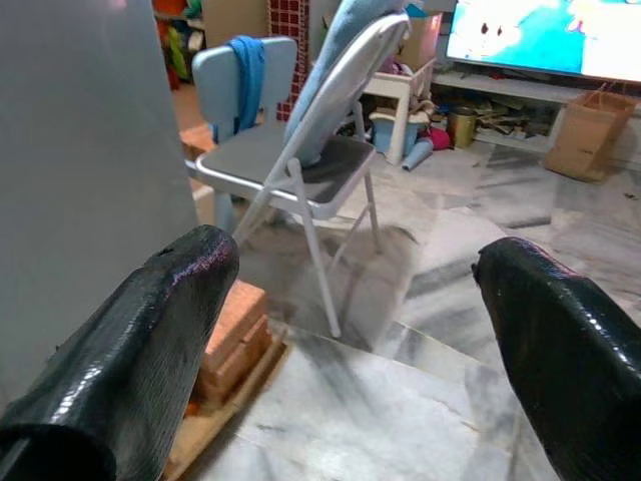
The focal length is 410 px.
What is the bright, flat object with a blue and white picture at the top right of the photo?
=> It is a screen that is switched on, most likely a television.
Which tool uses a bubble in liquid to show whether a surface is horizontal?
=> A spirit level
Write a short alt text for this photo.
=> Two black gripper fingers reach into a cluttered room with a folding chair on a marble-patterned floor.
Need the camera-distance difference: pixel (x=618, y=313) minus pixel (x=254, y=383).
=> -86.0 centimetres
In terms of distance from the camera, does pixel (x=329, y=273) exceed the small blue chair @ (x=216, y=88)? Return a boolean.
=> true
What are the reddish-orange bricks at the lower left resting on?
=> A wooden board
